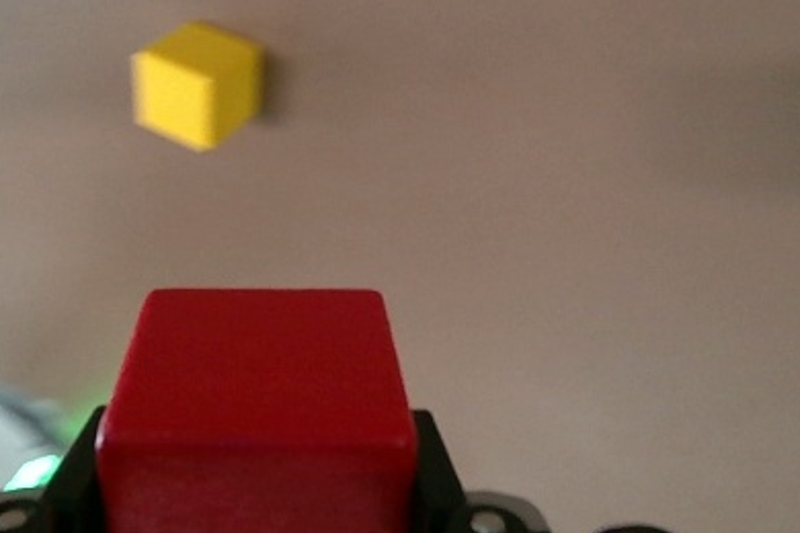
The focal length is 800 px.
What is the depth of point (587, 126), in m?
0.377
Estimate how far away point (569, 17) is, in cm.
35.5
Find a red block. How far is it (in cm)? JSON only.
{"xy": [257, 435], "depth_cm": 11.6}
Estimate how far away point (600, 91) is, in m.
0.365
